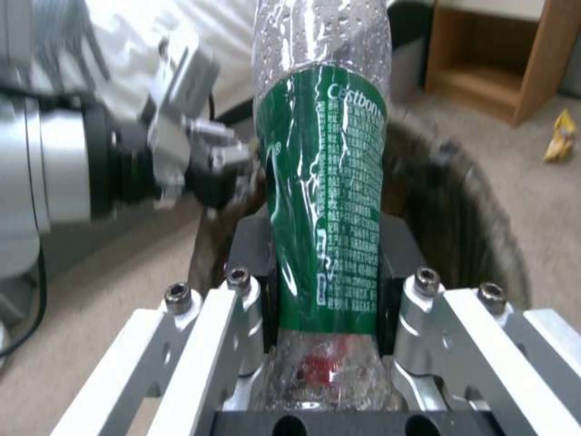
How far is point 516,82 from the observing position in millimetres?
1116

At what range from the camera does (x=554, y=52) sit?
982 mm

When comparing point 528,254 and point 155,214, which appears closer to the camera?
point 528,254

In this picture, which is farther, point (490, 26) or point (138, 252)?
point (490, 26)

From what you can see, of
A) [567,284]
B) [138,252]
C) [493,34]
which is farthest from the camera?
[493,34]

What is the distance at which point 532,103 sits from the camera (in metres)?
1.04

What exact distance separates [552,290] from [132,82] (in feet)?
3.30

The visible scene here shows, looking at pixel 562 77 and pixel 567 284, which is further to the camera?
pixel 562 77

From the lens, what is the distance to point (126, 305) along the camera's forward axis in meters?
0.77

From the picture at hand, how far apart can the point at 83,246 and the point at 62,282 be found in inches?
3.59

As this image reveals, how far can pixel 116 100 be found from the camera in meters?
0.68

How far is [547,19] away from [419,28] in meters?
0.40

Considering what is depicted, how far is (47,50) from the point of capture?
23.36 inches

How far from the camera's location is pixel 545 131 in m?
0.99

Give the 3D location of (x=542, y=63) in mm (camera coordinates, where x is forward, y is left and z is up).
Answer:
(971, -827, 384)

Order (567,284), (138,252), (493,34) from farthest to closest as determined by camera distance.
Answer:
(493,34)
(138,252)
(567,284)

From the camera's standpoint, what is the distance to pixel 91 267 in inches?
34.62

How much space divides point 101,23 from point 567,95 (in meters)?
1.50

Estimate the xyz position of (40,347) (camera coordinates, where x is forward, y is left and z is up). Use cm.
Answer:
(73.0, 62.2, -23.8)

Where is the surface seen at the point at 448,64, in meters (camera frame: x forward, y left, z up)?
(1.284, -0.682, 0.506)

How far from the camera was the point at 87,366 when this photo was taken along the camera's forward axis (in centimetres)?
67.7

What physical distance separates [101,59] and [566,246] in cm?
112.0

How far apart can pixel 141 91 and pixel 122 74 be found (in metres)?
0.04
